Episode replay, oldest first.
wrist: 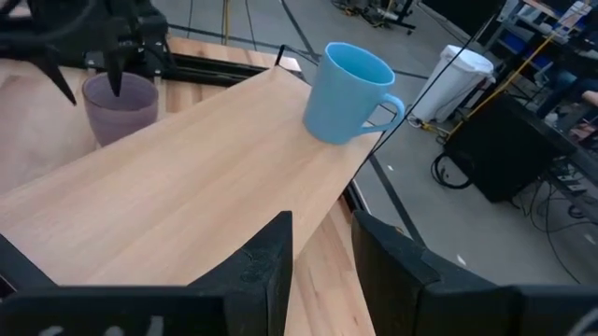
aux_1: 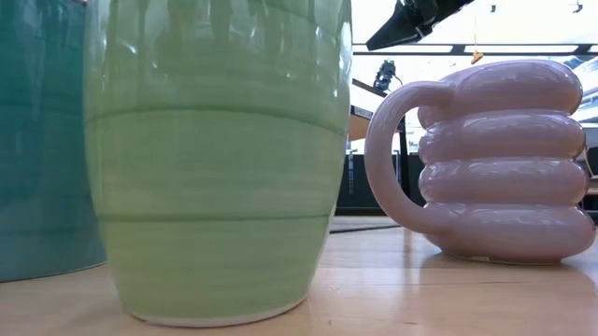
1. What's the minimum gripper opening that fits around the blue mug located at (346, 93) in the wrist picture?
4.3 inches
